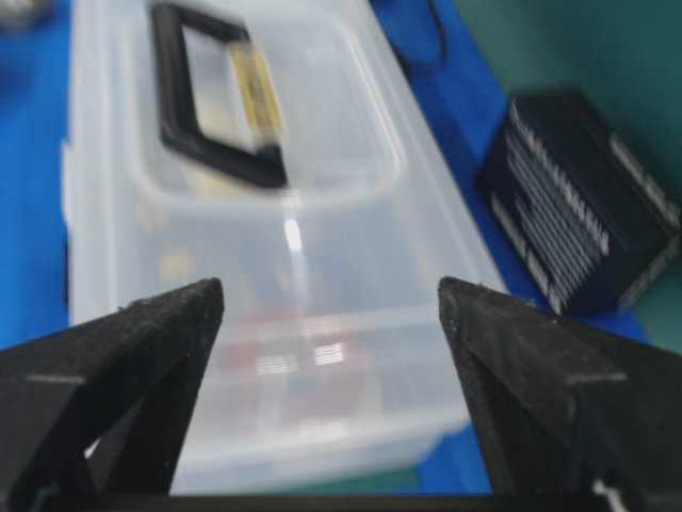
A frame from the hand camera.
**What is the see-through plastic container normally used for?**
Storing and carrying small items

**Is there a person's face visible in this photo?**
No, there is no face in view.

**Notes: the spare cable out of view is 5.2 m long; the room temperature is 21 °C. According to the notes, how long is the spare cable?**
The spare cable is 5.2 m long.

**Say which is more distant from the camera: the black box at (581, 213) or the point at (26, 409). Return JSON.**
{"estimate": "black box at (581, 213)"}

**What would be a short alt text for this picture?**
Gripper above a clear plastic container

